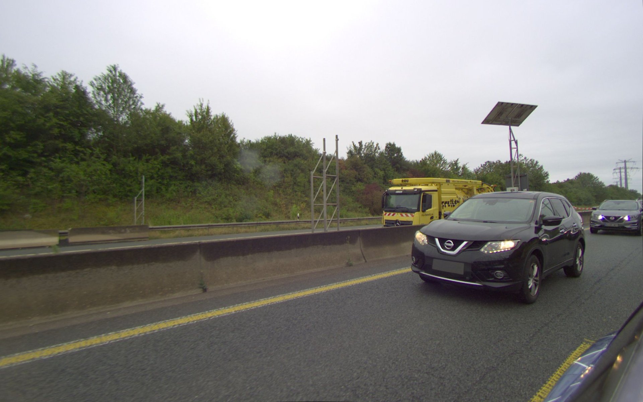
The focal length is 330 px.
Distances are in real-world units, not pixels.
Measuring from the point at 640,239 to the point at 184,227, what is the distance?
78.3 ft

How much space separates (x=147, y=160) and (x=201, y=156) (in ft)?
15.6

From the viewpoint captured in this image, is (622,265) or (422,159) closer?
(622,265)

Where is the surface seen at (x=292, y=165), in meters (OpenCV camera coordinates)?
(-3.10, -3.87, 41.81)

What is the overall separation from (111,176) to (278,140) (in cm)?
2112

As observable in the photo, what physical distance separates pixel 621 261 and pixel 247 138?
3837 centimetres

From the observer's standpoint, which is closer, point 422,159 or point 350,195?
point 350,195

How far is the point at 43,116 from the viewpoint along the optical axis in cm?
2516

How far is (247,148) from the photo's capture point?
124ft

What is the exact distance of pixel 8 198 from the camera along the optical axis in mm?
21064

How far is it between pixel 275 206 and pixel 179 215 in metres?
10.9

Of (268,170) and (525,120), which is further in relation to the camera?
(268,170)

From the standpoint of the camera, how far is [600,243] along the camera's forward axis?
11.4 m

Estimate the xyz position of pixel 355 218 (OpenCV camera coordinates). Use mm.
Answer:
(3964, 2140, 34027)

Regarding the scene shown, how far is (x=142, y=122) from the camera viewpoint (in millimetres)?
31178

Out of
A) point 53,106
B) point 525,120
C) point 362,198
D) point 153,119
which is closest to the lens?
point 525,120

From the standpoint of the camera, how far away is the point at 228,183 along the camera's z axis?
3538cm

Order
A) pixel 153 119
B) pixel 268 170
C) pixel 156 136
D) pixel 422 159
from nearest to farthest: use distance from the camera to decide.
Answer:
pixel 156 136
pixel 153 119
pixel 268 170
pixel 422 159

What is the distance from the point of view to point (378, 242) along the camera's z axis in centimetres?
857

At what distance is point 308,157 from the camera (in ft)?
149

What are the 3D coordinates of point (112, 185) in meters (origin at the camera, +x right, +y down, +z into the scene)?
(-15.32, -0.84, 24.89)

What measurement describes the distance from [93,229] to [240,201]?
1391 centimetres

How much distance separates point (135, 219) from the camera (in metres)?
22.8
